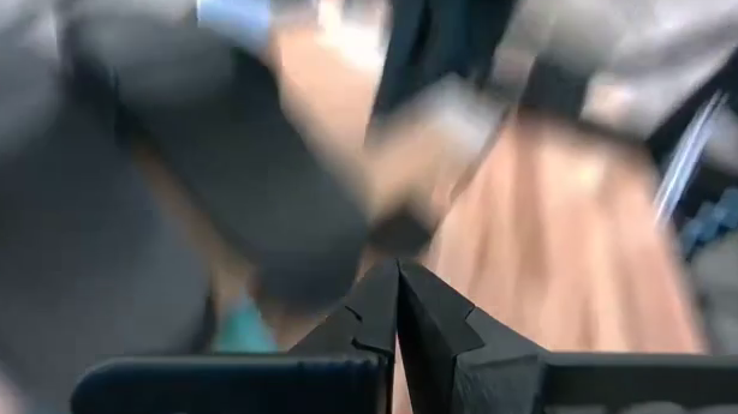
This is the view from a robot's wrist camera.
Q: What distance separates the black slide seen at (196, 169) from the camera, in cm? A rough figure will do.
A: Roughly 21 centimeters.
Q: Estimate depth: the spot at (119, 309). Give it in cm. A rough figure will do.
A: The camera is 16 centimeters from the spot at (119, 309).
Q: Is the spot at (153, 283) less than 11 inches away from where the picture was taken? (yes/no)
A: Yes.
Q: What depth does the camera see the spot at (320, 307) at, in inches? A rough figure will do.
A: It's about 7 inches away.
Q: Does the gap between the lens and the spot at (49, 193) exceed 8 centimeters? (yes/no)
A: Yes.
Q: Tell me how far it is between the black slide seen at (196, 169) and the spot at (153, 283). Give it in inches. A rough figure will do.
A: Around 3 inches, point to point.
